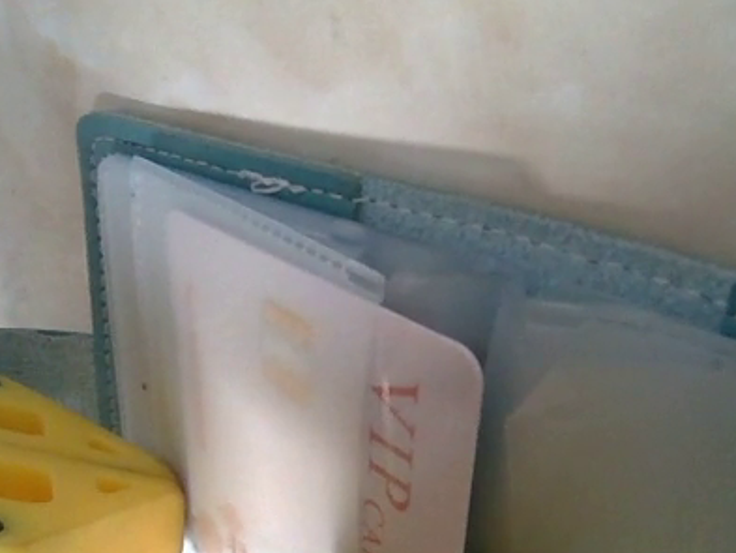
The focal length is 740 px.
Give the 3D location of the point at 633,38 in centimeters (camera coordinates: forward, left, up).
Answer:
(6.6, -2.4, 2.1)

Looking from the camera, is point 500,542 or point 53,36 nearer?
point 500,542

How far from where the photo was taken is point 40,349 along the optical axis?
0.491 ft

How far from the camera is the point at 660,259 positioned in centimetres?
6.8

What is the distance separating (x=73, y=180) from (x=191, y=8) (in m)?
0.05

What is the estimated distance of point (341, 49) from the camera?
0.09m

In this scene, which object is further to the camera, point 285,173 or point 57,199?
point 57,199

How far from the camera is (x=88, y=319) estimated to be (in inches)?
5.60

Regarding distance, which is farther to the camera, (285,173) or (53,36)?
(53,36)

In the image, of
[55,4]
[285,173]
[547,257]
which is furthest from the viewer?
[55,4]

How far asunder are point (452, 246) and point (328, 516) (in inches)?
1.52

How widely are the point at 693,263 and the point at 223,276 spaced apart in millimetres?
61

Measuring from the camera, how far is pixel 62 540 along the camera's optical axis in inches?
3.64

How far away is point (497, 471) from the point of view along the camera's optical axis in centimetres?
8.4

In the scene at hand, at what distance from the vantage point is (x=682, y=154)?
0.07m

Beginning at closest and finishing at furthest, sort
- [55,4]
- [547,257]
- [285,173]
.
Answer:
[547,257] < [285,173] < [55,4]

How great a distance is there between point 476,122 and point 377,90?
0.045 feet

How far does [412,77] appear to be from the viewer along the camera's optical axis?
8.2 centimetres

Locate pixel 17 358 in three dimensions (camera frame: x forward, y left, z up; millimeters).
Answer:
(151, 71, -17)

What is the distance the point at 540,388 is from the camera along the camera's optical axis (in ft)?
0.26

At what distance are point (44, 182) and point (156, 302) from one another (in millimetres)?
41

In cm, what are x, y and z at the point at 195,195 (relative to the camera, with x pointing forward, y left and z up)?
(10.5, 2.4, 1.1)

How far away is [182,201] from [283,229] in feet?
0.07
